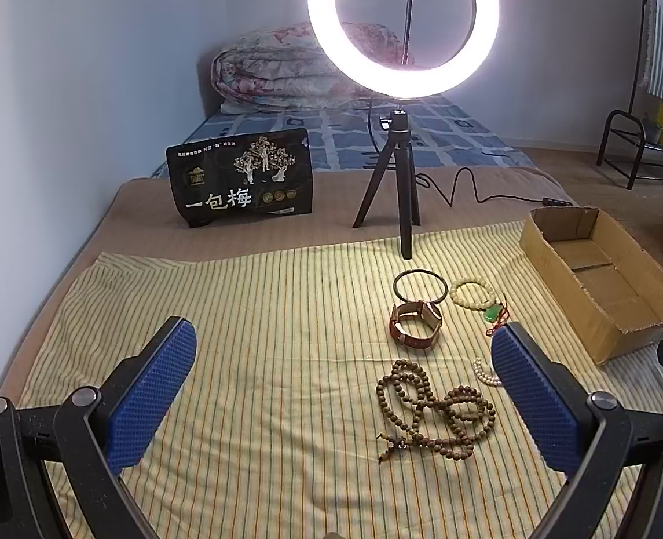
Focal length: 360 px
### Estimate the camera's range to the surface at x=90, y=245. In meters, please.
0.513 m

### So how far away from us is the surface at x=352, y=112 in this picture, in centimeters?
116.4 cm

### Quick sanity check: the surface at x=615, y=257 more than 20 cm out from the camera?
yes

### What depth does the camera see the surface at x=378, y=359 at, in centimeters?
36.2 cm

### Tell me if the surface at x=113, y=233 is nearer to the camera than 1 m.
yes

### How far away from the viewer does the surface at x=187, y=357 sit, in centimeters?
10.7 cm

